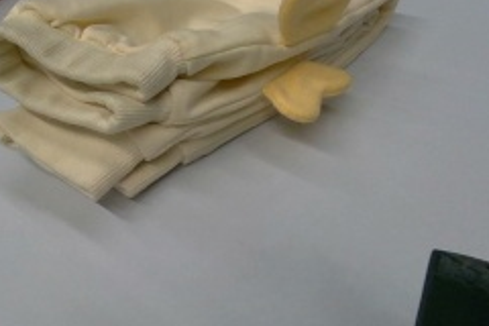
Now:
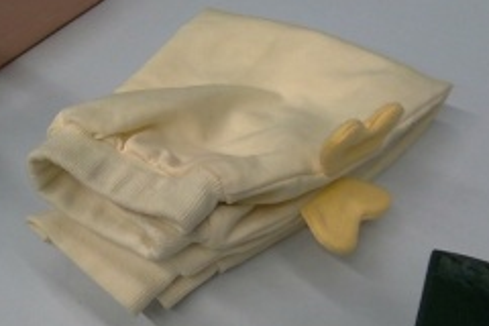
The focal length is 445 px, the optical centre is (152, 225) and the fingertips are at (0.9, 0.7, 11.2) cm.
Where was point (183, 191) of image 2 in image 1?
[142, 58]
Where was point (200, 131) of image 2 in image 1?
[159, 28]
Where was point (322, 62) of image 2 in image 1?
out of view
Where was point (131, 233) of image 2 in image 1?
[89, 112]
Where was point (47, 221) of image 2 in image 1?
[5, 117]
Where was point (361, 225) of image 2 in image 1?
[323, 102]
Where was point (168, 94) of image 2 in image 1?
out of view
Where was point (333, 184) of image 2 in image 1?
[293, 64]
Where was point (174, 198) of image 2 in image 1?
[132, 64]
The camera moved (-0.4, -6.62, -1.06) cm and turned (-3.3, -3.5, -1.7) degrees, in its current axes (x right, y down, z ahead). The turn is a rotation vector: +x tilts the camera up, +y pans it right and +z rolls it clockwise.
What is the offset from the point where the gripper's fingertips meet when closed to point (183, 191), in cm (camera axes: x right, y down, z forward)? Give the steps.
Same point in image 1: (142, 58)
Lens distortion: small
Without the rotation = (142, 58) rotated by (3.3, 3.5, 1.7) degrees = (175, 28)
Shift in y = 28 - 191 = -163 px
Pixels from centre = 28 - 225 = -197 px
Depth = (focal length * move down - pixels from centre * move ahead) / shift = (445 * (-6.62) - (-197) * (-1.06)) / (-163) = (-2945.9 - 208.82) / (-163) = -3154.72 / (-163) = 19.4 cm
Right of the camera = (x - centre x) * depth / focal length = (183 - 152) * 19.4 / 445 = 1.4 cm
Down from the camera = (y - centre y) * depth / focal length = (191 - 225) * 19.4 / 445 = -1.5 cm
From the fingertips = (right, down, depth) - fingertips = (1.4, -1.5, 19.4) - (0.9, 0.7, 11.2) = (0.5, -2.2, 8.2) cm
If I closed now, would that point be between the fingertips? no
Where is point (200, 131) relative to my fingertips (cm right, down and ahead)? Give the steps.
Same point in image 1: (159, 28)
Lens distortion: small
Without the rotation = (159, 28) rotated by (3.3, 3.5, 1.7) degrees = (193, -3)
Shift in y = -3 - 131 = -134 px
Pixels from centre = -3 - 225 = -228 px
Depth = (focal length * move down - pixels from centre * move ahead) / shift = (445 * (-6.62) - (-228) * (-1.06)) / (-134) = (-2945.9 - 241.68) / (-134) = -3187.58 / (-134) = 23.8 cm
Right of the camera = (x - centre x) * depth / focal length = (200 - 152) * 23.8 / 445 = 2.6 cm
Down from the camera = (y - centre y) * depth / focal length = (131 - 225) * 23.8 / 445 = -5.0 cm
From the fingertips = (right, down, depth) - fingertips = (2.6, -5.0, 23.8) - (0.9, 0.7, 11.2) = (1.7, -5.7, 12.6) cm
If I closed now, would that point be between the fingertips? no
